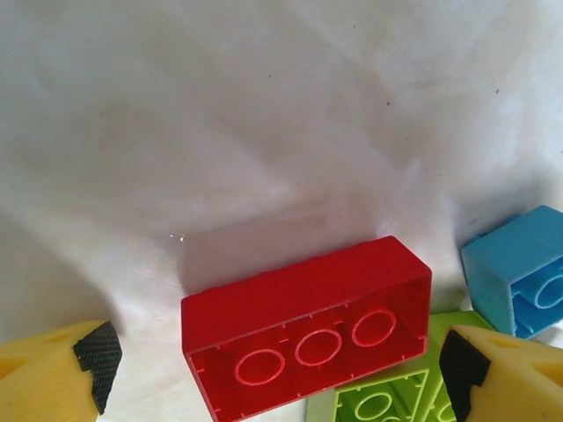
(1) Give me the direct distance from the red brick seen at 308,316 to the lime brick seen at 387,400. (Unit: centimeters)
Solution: around 4.9 centimeters
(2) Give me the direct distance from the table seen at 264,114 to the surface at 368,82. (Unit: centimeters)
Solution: around 2.7 centimeters
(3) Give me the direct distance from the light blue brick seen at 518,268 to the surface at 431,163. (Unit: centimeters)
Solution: around 4.0 centimeters
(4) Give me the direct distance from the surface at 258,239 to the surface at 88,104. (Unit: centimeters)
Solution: around 5.2 centimeters
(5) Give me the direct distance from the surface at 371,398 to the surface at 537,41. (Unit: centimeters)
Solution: around 11.6 centimeters
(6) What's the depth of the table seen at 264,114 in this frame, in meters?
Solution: around 0.082 meters
